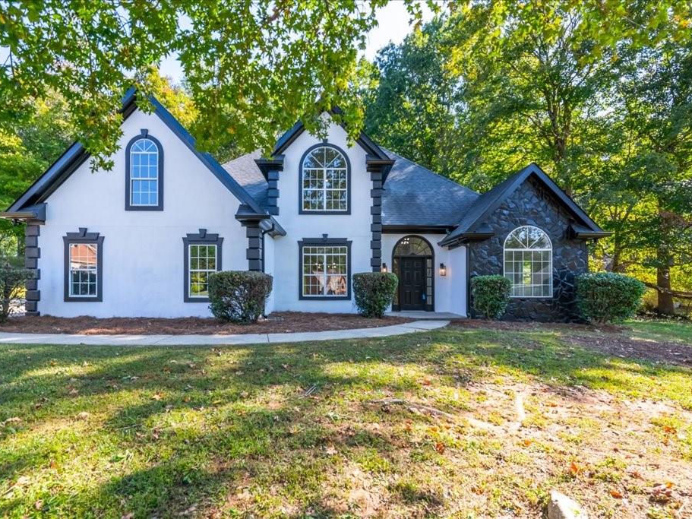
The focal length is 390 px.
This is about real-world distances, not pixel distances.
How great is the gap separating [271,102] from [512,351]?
650 centimetres

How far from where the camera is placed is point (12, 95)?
19.7 ft

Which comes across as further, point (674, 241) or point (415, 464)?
point (674, 241)

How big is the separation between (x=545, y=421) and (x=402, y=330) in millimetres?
5263

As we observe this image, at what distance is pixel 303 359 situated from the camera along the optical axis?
6.38m

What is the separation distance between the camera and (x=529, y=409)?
4618 mm

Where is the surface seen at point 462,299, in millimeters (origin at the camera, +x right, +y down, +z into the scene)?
(3825, 1308, 13129)

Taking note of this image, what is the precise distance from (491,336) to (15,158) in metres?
30.3

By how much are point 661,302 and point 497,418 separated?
20.7 meters

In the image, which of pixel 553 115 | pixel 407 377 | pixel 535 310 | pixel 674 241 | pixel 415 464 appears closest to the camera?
pixel 415 464

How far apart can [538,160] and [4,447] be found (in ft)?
79.5

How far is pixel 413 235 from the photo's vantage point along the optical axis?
49.4ft

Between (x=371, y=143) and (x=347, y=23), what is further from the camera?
(x=371, y=143)

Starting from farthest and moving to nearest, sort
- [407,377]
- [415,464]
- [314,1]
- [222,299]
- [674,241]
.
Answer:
[674,241]
[222,299]
[314,1]
[407,377]
[415,464]

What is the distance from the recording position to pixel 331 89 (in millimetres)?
6675

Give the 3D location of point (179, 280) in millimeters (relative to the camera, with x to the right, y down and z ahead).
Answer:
(-5134, 655, 11853)

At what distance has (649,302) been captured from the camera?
2114 centimetres

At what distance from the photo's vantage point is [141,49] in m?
6.57

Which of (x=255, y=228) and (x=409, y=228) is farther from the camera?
(x=409, y=228)

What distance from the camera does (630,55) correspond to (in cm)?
1842

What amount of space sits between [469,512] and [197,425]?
2556mm

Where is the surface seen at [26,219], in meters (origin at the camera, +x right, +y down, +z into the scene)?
(-9.62, -1.19, 11.38)

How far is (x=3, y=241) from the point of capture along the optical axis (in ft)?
126
